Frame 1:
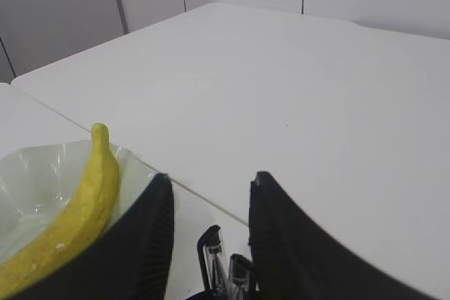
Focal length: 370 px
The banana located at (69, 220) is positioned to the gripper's left.
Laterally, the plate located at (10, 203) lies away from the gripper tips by 20 cm left.
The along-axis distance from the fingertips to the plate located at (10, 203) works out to 21 cm.
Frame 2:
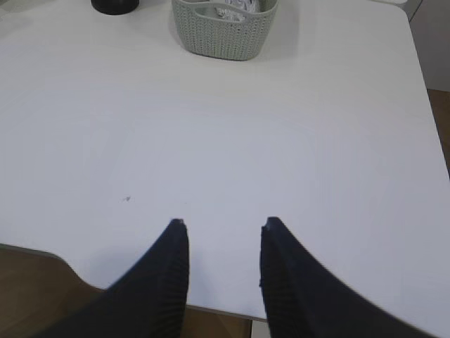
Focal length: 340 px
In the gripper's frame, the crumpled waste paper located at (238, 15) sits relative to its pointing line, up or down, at 5 cm up.
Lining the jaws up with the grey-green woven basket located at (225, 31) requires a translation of 1 cm right and 3 cm up.
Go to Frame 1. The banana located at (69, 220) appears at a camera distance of 33 cm.
